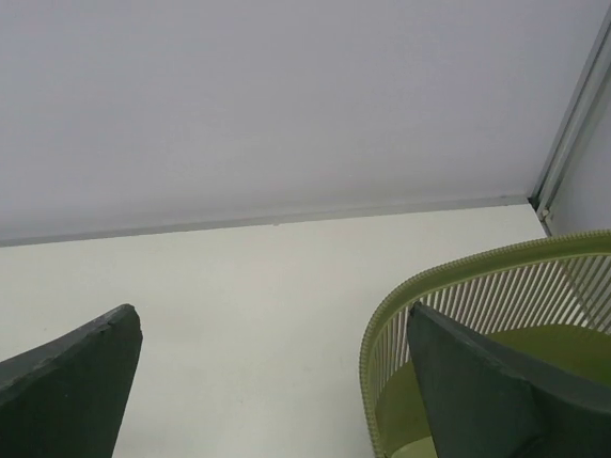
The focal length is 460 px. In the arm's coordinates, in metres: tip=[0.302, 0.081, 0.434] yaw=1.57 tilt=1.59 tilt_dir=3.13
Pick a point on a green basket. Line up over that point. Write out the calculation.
Green basket: pixel (550, 294)
Where the gripper would land: below the image
Offset right in the image: about 0.196 m
Offset up in the image: about 0.137 m
Image right, in the arm's axes = (cos(yaw), sin(yaw)) = (cos(1.57), sin(1.57)) = (0.001, 1.000)
Image up, in the arm's axes = (-sin(yaw), cos(yaw)) = (-1.000, 0.001)
Move = offset right * image right + offset up * image up = 0.196 * (0.001, 1.000) + 0.137 * (-1.000, 0.001) = (-0.137, 0.196) m
Target = tip + move = (0.302, 0.081) + (-0.137, 0.196) = (0.165, 0.277) m
Distance to move = sqrt((-0.137)^2 + 0.196^2) = 0.239 m
Lined up before moving (within 0.02 m)? 0.239 >= 0.02, so no
